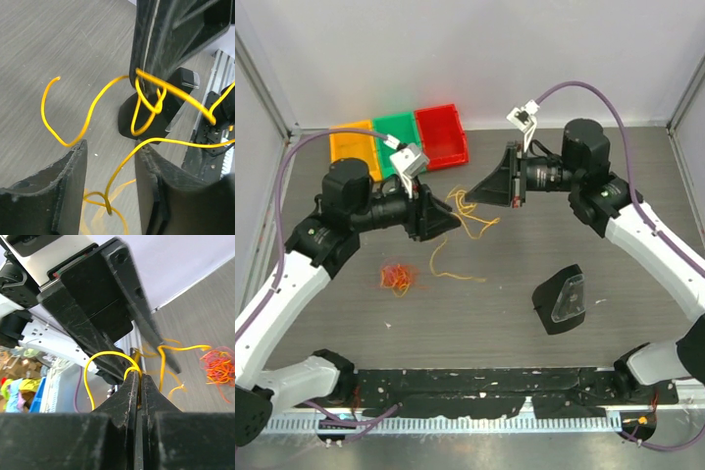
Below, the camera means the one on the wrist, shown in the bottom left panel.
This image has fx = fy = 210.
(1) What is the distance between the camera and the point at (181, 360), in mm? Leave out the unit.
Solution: 562
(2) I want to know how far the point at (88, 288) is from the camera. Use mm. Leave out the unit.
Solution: 187
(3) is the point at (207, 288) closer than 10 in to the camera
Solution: No.
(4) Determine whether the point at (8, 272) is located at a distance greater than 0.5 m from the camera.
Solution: No.
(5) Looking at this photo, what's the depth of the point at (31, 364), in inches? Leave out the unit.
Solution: 130.9
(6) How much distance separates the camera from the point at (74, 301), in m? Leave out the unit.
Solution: 0.173
